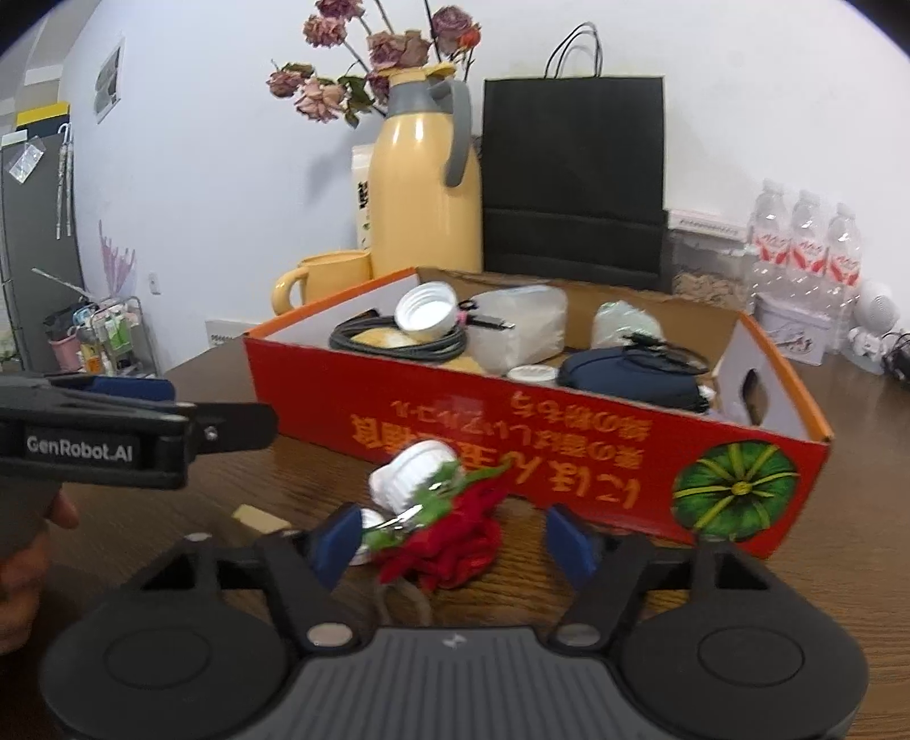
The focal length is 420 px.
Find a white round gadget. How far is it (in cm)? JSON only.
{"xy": [427, 309], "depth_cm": 27.0}
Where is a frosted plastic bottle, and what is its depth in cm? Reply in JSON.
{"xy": [769, 240], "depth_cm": 42.1}
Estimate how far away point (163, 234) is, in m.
1.08
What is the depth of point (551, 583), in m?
0.17
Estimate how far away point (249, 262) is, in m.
0.95
